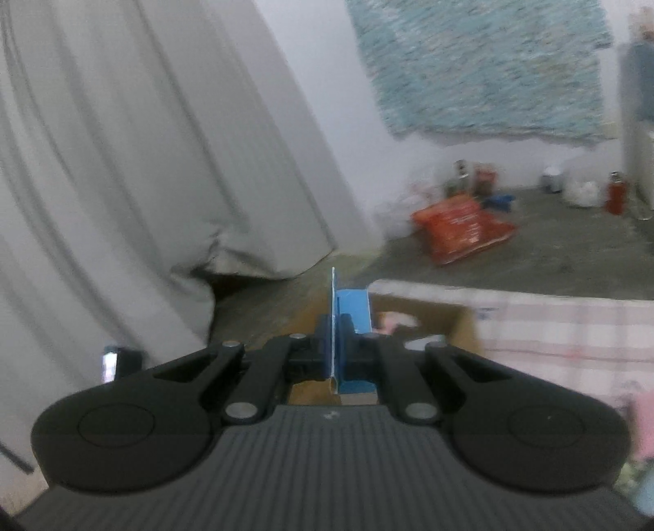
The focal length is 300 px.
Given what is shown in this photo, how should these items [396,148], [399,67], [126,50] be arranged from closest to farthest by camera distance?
[126,50] → [399,67] → [396,148]

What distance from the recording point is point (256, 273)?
1747 mm

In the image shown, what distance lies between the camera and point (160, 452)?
0.130 ft

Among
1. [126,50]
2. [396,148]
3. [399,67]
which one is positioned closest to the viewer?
[126,50]

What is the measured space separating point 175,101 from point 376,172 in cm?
117.1

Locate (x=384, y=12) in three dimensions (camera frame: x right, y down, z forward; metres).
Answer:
(0.285, -1.337, 1.333)

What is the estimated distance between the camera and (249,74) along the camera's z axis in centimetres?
139.3

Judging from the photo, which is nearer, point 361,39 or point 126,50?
point 126,50

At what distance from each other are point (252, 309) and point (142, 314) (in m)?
0.68

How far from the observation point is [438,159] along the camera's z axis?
174.2cm

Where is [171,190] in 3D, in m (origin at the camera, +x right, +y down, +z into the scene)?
(-0.848, -0.305, 1.420)

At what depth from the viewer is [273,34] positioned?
1.20m

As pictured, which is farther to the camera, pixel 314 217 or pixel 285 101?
pixel 314 217

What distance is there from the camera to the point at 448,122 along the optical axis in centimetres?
155.0

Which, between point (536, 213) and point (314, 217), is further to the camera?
point (314, 217)

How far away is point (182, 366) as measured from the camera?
2.84 inches

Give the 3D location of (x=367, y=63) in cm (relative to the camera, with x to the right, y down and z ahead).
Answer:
(20.3, -111.9, 159.7)

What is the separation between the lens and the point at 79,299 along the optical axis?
94.1 centimetres

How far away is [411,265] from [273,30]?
4.431 ft

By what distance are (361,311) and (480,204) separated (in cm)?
164.6

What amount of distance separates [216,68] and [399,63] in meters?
1.01

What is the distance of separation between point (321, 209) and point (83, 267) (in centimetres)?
126.4

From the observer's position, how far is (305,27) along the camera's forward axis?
4.342 ft
